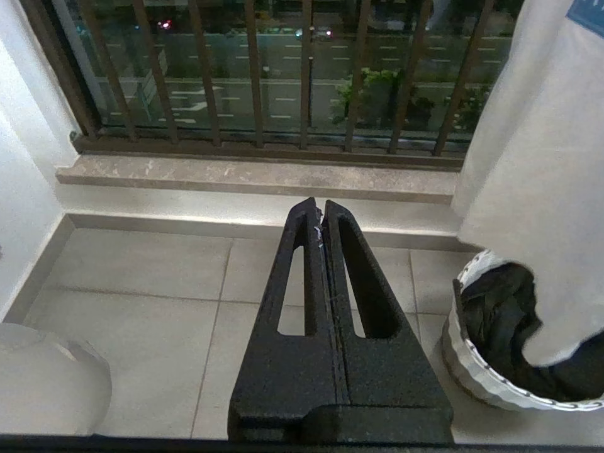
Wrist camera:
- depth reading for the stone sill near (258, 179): 1.193 meters
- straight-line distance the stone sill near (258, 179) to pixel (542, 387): 0.843 meters
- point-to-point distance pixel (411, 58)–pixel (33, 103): 0.970 meters
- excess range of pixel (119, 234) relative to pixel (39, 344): 0.882 meters
